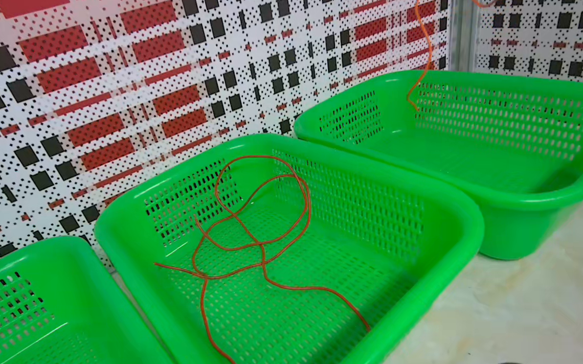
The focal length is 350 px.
Prompt: Give the depth of the spot at pixel (395, 22) relative to the camera. (in cm) Number only.
Response: 67.2

Prompt: i need the depth for the spot at pixel (159, 190)
(in cm) Number only.
Response: 46.7

Prompt: Please identify which of the spot at pixel (279, 322) and the spot at pixel (155, 12) is nearest the camera.
Response: spot at pixel (279, 322)

Prompt: What's the distance from my viewpoint to the spot at pixel (325, 223)? (in cm) Number only.
Response: 45.8

Prompt: Can you measure the spot at pixel (325, 223) to the spot at pixel (279, 322)? (in cm) Number only.
Response: 14.7

Prompt: In this picture, how far from the camera is the spot at pixel (54, 311)? (in cm) Number only.
Response: 39.6

Prompt: Give me the range from the camera to the spot at pixel (73, 17). (in cm) Number only.
Response: 42.2

Prompt: What's the spatial distance between the spot at pixel (155, 12) and the spot at pixel (159, 190)? (in cm) Number only.
Response: 21.2

